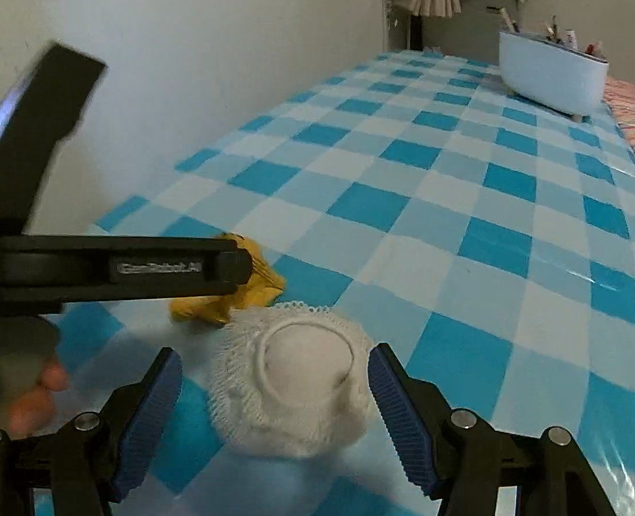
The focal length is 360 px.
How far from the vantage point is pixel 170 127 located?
56.1cm

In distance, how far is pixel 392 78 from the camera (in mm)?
570

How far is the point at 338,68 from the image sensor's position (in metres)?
0.994

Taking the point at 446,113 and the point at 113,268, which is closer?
the point at 113,268

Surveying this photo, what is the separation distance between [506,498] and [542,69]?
0.566m

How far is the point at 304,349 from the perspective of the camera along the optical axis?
0.145 meters

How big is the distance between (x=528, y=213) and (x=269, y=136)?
298 mm

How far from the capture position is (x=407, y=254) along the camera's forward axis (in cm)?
24.2

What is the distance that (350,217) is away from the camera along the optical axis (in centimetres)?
27.7

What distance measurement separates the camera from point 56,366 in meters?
0.107

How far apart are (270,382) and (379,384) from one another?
4.6 centimetres

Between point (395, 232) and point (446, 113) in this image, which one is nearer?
point (395, 232)

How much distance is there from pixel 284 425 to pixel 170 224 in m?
0.222

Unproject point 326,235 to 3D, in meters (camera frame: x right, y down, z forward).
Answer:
(0.007, -0.017, 0.263)

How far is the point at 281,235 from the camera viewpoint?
0.876 ft

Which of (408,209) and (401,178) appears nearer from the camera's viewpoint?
(408,209)

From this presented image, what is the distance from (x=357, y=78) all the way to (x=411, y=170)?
35.4 centimetres

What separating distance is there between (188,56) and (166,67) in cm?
5.5

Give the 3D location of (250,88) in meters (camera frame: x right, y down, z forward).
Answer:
(-0.139, -0.372, 0.703)

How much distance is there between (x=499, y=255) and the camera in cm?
23.5

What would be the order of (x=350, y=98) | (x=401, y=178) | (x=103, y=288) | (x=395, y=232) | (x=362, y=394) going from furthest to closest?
(x=350, y=98) → (x=401, y=178) → (x=395, y=232) → (x=362, y=394) → (x=103, y=288)

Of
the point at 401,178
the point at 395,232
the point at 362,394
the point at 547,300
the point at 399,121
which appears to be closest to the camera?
the point at 362,394

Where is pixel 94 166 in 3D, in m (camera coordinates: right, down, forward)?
(-0.340, -0.144, 0.456)
